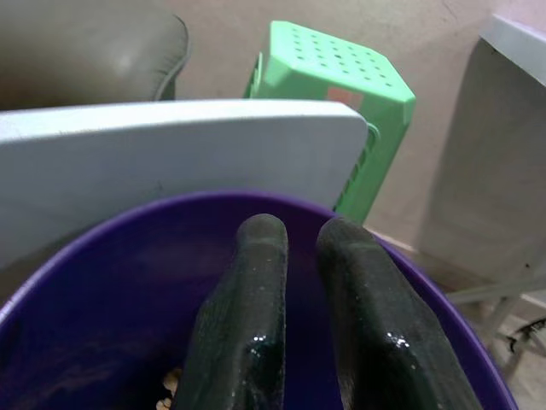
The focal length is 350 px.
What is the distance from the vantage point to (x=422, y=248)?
3.469 ft

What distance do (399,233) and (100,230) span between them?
0.972m

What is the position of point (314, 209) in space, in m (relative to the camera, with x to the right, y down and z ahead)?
(0.028, 0.003, 0.255)

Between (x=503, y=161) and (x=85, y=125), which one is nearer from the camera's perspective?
(x=85, y=125)

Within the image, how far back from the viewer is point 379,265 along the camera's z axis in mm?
71

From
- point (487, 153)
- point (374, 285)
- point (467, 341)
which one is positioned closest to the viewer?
point (374, 285)

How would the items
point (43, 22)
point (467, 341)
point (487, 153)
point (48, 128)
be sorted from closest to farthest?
point (48, 128), point (467, 341), point (43, 22), point (487, 153)

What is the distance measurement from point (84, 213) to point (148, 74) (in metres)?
0.307

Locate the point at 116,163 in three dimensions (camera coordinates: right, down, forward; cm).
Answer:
(-9.3, -2.4, 20.0)

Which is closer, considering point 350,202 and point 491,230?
point 350,202

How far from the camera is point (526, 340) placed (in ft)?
3.425

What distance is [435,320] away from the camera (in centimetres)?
6.3

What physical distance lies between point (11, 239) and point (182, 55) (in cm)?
40.2

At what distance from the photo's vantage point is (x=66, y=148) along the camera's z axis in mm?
178

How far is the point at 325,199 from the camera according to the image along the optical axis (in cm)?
36.4

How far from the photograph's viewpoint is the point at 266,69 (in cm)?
49.6

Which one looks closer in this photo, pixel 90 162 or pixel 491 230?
pixel 90 162

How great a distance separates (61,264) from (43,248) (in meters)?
0.039

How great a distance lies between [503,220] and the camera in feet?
3.106

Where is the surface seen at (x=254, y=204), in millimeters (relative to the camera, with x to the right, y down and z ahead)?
(-16, -1, 249)

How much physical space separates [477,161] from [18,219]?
95.4 centimetres

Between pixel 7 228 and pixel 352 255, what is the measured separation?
193mm

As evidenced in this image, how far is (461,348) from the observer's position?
22.1 cm
